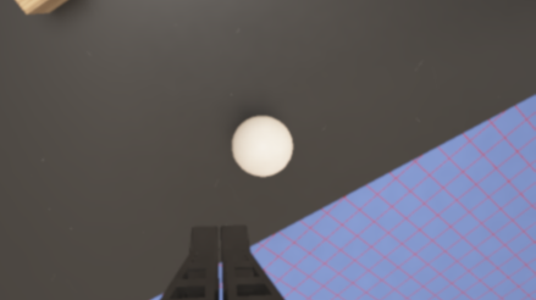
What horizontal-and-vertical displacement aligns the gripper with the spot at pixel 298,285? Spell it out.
Right eight centimetres; down eighteen centimetres.
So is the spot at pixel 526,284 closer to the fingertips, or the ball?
The ball.
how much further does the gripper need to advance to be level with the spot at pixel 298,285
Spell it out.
Fourteen centimetres.
